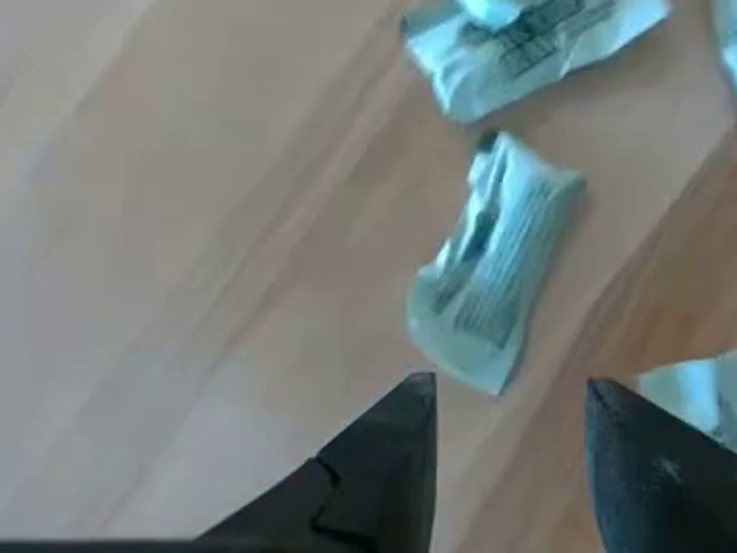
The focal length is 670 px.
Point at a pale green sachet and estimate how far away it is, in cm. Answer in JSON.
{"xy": [475, 290], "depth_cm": 17.0}
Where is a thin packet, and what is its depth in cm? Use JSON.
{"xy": [487, 65], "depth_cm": 16.3}
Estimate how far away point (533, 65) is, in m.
0.165
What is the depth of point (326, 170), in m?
0.169
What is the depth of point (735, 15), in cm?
16.9
